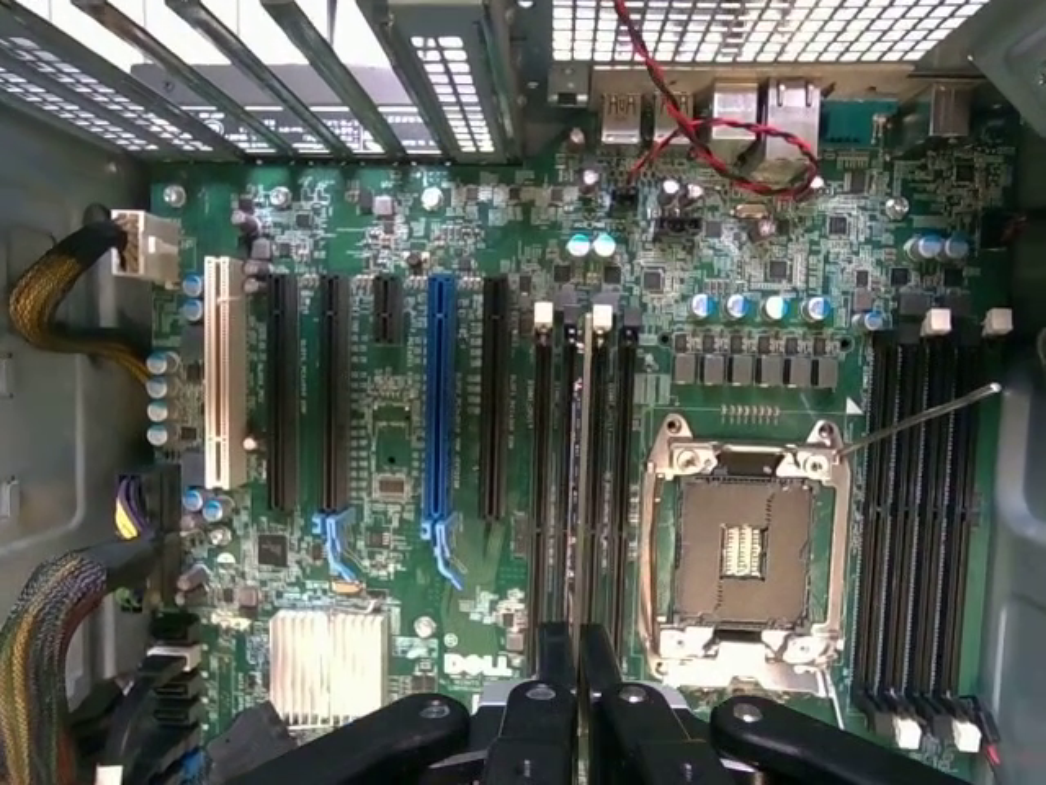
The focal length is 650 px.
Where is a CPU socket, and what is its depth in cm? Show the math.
Location: (742, 548)
Edge pixels: (639, 550), (846, 559)
Span in the image = sqrt((846 - 639)^2 + (559 - 550)^2) = 207 px
Real span: about 7.9 cm
Distance from the camera = focal length * real span / span in the image = 650 * 7.9 / 207 = 24.8 cm
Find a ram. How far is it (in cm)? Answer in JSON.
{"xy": [582, 491], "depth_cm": 24.5}
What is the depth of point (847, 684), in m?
0.247
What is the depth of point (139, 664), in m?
0.254
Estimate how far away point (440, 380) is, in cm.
23.9
